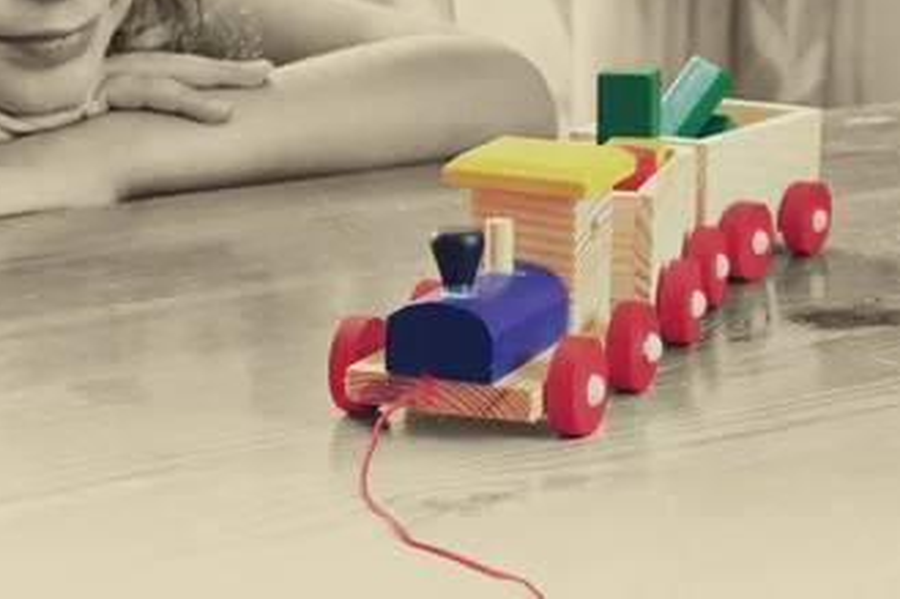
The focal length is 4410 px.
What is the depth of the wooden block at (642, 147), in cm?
141.6
